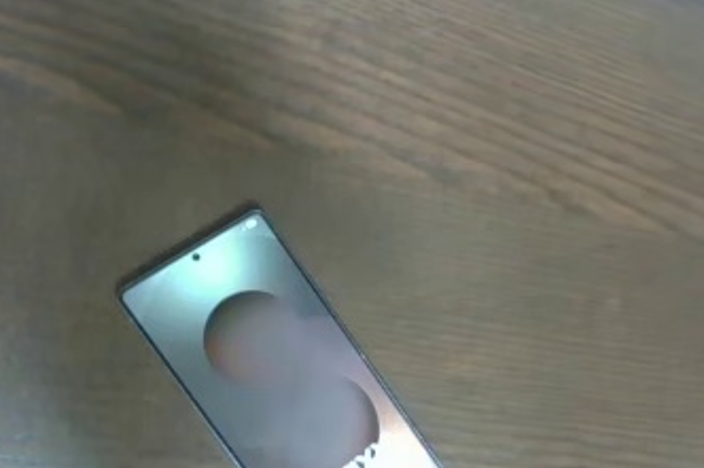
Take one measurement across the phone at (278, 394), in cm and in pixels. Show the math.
Physical size ≈ 7.6 cm
Edge pixels: (219, 437), (352, 342)
Apparent size = √((352 − 219)² + (437 − 342)²) = 163 px
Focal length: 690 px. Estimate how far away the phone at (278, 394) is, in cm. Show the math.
Distance from the camera = focal length × physical size ÷ apparent size = 690 × 7.6 ÷ 163 = 32.2 cm
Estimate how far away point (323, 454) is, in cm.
33.3
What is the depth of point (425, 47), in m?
0.409
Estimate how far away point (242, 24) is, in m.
0.360
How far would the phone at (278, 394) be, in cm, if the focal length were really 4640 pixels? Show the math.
Distance from the camera = focal length × physical size ÷ apparent size = 4640 × 7.6 ÷ 163 = 216.3 cm
